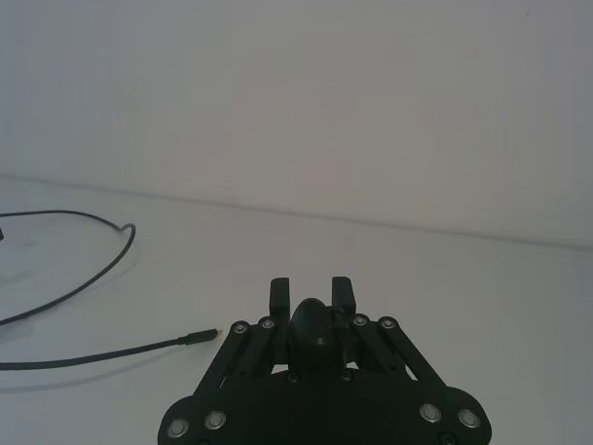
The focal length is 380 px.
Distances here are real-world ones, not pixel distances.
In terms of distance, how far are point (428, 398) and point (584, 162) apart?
0.529m

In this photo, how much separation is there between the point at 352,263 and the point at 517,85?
0.300 m

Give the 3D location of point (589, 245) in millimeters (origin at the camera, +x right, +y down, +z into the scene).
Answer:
(420, 34, 543)

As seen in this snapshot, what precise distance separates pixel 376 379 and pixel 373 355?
0.057 ft

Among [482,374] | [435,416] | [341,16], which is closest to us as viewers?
[435,416]

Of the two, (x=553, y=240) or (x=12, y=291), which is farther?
(x=553, y=240)

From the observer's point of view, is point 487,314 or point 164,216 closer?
point 487,314

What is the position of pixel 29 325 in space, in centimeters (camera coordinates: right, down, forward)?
(-26.1, 10.1, 37.1)

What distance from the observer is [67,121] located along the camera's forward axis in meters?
0.652

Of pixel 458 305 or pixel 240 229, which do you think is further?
pixel 240 229

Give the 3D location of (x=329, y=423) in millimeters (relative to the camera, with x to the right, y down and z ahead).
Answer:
(9, 52, 99)

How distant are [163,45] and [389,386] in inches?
22.63

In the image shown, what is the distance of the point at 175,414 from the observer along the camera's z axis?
0.101 meters

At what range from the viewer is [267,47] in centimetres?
51.3

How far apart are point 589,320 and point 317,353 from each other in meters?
0.406

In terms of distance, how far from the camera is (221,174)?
0.630 m

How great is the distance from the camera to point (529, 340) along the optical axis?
0.366 meters

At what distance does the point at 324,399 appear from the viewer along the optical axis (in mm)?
106

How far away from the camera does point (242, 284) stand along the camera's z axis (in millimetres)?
438

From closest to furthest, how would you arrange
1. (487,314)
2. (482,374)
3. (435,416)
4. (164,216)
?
1. (435,416)
2. (482,374)
3. (487,314)
4. (164,216)

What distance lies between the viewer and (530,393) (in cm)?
30.6

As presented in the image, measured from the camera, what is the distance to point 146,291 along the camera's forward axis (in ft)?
1.384

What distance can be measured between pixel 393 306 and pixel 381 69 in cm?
30.0
